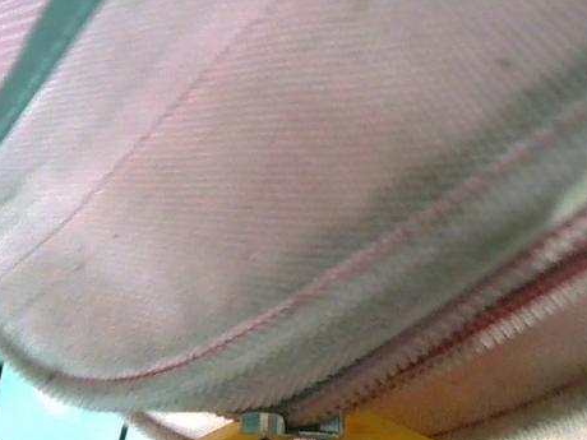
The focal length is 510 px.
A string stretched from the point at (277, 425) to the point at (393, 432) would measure 0.7 inches.
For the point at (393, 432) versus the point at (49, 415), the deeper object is the point at (49, 415).
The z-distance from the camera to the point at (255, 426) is 3.1 inches.
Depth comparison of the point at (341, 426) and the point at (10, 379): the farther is the point at (10, 379).
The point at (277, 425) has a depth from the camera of 3.1 inches.
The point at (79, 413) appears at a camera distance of 10.7 inches.
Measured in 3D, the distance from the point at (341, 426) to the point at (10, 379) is 11.3 inches.
